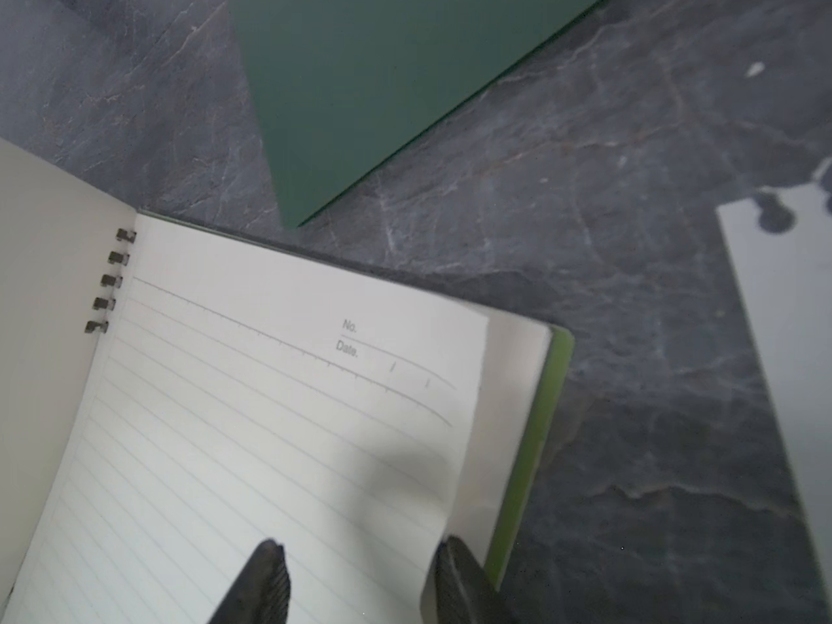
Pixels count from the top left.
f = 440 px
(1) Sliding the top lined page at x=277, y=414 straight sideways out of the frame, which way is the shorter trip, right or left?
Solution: Left.
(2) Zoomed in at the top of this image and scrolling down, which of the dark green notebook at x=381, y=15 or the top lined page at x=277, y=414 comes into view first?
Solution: The dark green notebook.
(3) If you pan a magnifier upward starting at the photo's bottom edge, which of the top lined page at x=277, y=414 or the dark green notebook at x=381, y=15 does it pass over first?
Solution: The top lined page.
